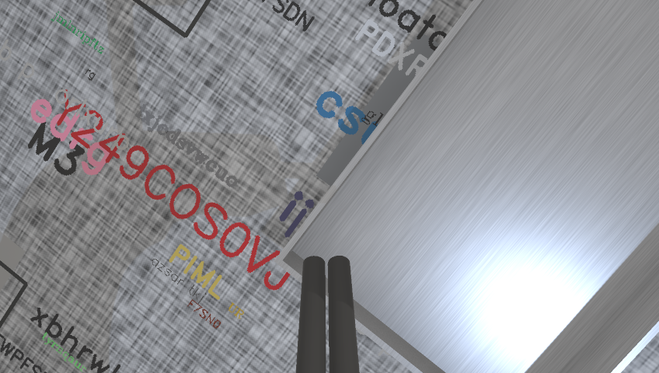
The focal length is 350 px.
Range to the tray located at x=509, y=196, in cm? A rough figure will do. 23 cm
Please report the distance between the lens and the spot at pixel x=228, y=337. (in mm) 259 mm
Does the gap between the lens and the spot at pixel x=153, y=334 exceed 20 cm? yep
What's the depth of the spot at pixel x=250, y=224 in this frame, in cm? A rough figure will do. 25 cm
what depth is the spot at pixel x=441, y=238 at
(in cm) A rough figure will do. 24 cm
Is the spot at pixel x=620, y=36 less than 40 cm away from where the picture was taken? yep
